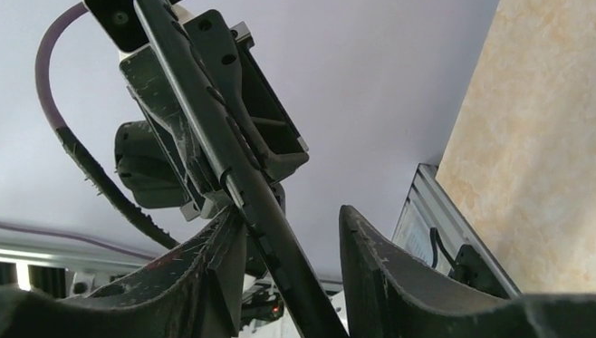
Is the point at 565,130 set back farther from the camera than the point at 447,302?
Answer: yep
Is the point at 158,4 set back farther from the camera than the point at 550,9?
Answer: nope
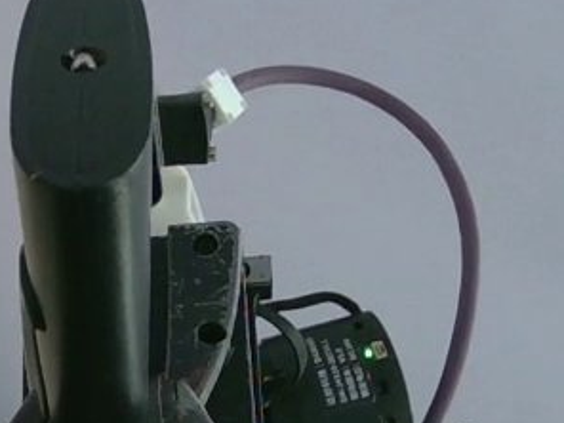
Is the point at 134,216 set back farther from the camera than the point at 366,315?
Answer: nope
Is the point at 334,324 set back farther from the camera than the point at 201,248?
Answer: yep
